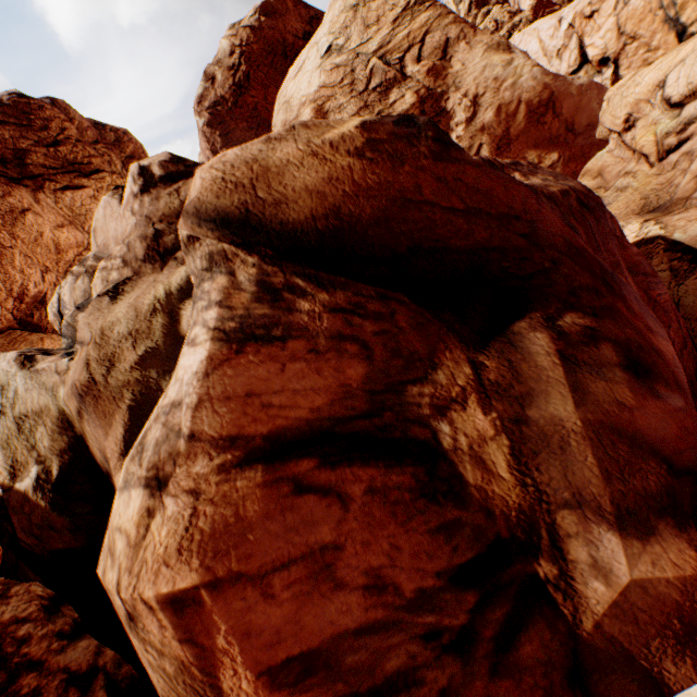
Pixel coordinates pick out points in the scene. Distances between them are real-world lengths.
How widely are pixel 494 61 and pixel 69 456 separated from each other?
1353 inches

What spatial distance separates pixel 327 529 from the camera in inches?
140

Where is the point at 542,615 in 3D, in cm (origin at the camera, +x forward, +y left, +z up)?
(389, -217, -299)

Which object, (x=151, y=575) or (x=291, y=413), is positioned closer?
(x=151, y=575)

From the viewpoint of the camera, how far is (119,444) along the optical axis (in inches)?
225

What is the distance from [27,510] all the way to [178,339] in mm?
4414

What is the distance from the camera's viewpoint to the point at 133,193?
27.2 feet

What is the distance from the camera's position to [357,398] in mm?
4520

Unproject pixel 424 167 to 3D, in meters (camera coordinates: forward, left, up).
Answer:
(5.15, -1.12, 2.68)

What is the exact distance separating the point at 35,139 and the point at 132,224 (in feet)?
78.0

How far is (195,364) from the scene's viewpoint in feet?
13.5

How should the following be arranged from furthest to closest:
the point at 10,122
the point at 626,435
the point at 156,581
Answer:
the point at 10,122 > the point at 626,435 > the point at 156,581

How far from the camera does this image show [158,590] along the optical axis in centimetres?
278

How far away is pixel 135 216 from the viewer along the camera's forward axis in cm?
807

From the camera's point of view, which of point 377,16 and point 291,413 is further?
point 377,16

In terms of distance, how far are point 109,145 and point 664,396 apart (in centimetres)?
3670

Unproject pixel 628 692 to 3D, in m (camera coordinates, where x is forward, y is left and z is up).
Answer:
(3.64, -2.93, -3.59)

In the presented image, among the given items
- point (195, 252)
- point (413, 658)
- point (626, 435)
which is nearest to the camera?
point (413, 658)

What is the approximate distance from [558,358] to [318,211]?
12.4 ft

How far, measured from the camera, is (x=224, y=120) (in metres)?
45.2

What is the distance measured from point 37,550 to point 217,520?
6519mm

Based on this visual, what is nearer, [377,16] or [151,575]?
[151,575]

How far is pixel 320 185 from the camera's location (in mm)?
4992
